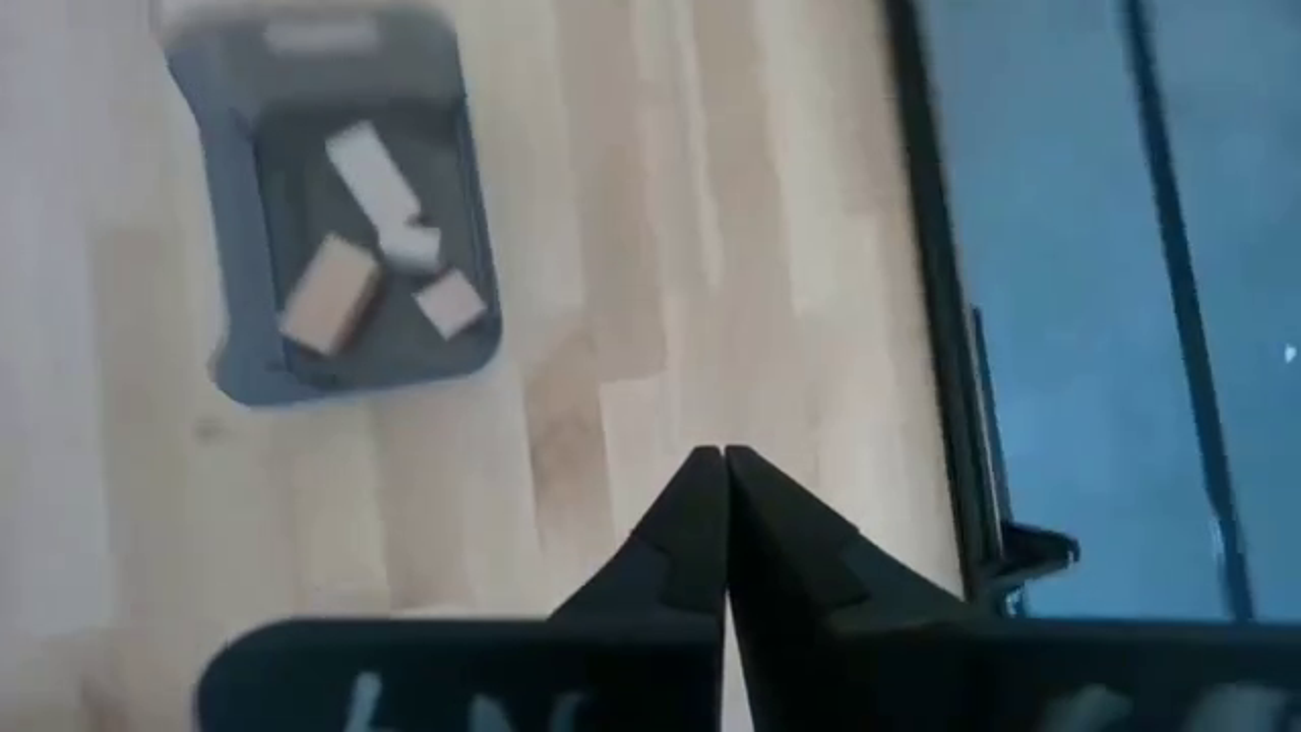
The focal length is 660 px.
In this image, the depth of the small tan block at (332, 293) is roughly 36.0cm.
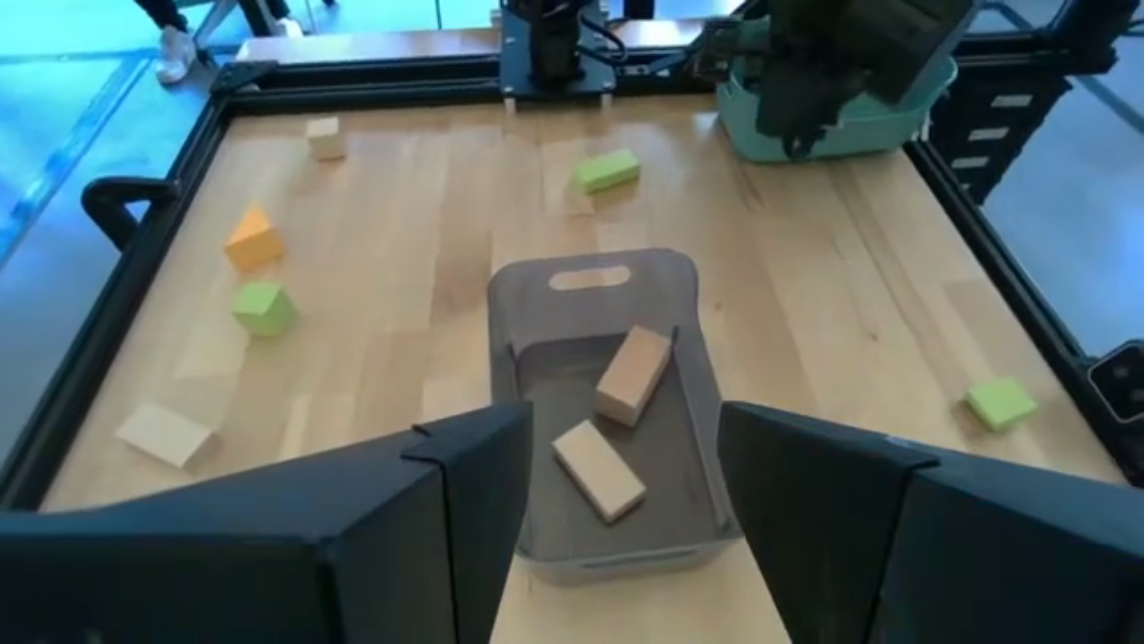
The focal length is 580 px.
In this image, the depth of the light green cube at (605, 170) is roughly 56.0cm.
